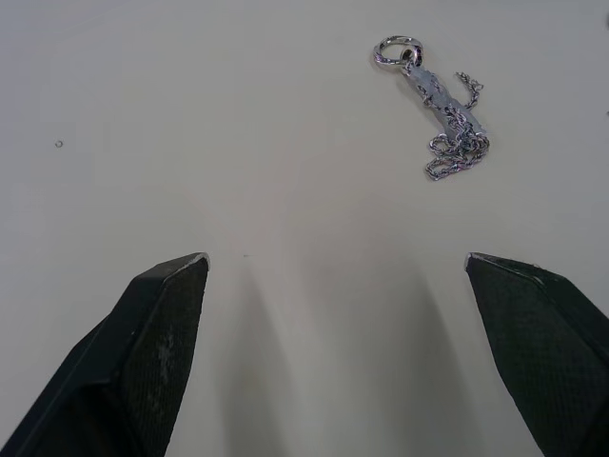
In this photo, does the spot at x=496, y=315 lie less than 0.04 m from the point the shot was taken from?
nope
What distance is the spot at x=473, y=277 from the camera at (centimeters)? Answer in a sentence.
The spot at x=473, y=277 appears at a camera distance of 9.6 cm.
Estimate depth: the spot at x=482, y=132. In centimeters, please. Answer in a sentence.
Measured from the camera, the spot at x=482, y=132 is 14.0 cm away.
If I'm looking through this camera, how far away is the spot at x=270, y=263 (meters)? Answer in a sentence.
The depth of the spot at x=270, y=263 is 0.136 m.
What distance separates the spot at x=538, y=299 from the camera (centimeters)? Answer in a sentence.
The camera is separated from the spot at x=538, y=299 by 7.1 cm.
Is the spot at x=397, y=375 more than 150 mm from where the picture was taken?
nope
